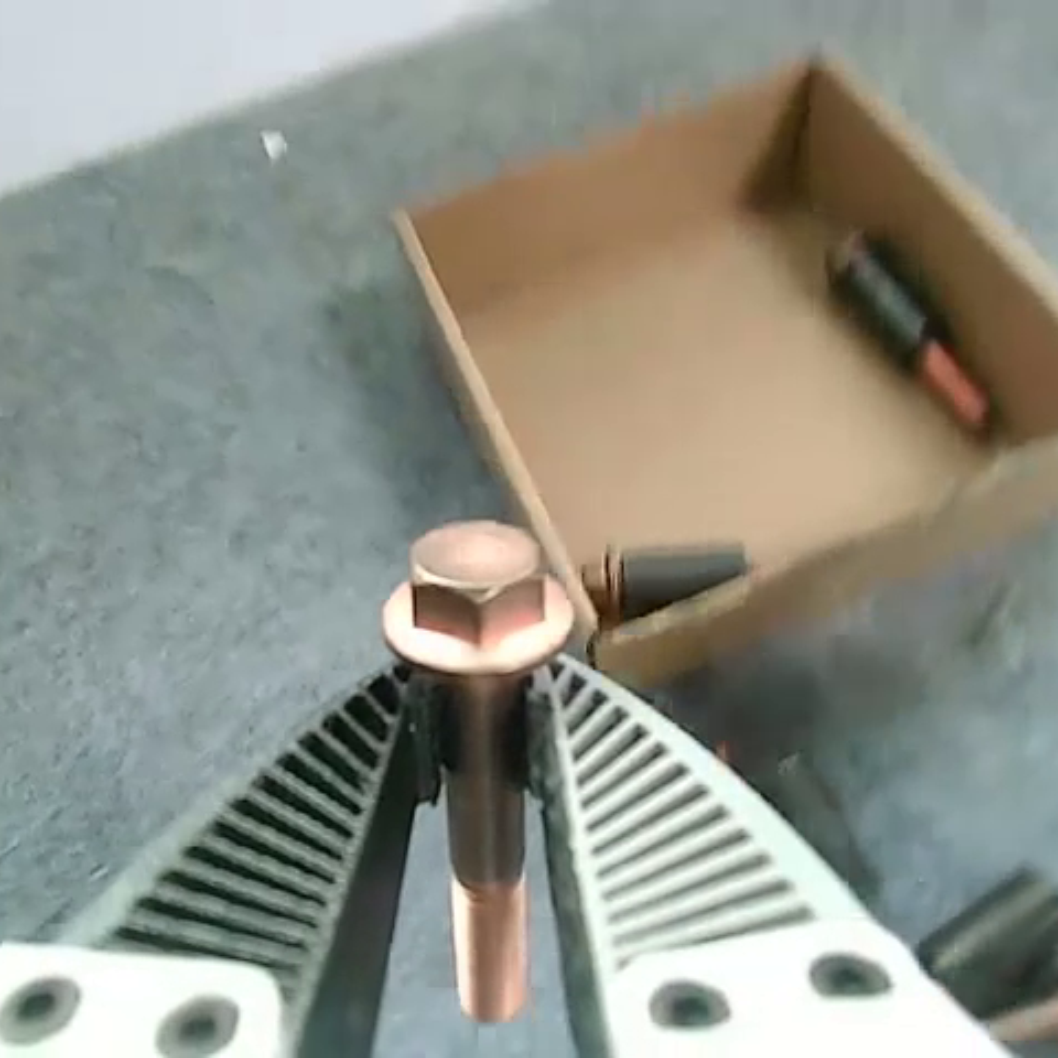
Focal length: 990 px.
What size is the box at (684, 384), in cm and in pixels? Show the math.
Physical size ≈ 15.4 cm
Edge pixels: (494, 462), (1025, 246)
Apparent size = √((1025 - 494)² + (462 - 246)²) = 573 px
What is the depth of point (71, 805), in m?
0.281
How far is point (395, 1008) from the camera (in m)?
0.243
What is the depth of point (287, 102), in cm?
42.6
